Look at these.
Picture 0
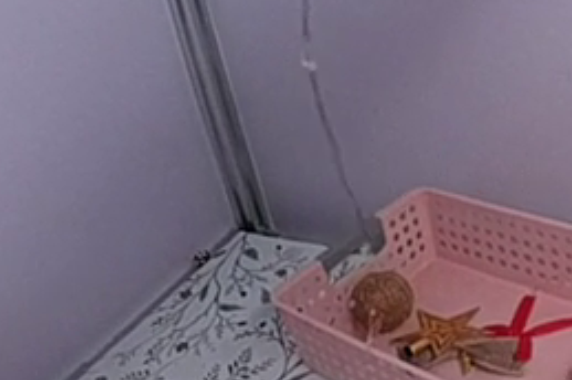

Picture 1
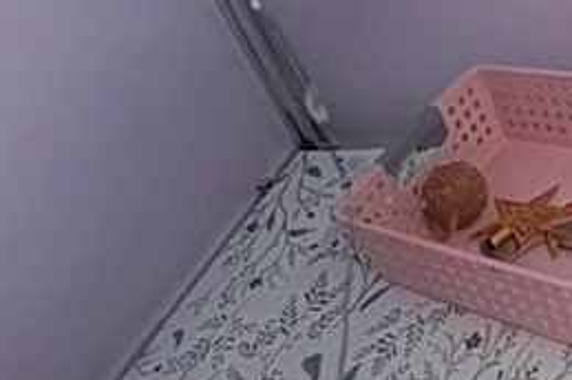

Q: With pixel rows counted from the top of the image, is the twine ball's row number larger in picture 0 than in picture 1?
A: yes
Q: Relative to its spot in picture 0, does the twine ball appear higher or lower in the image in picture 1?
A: higher
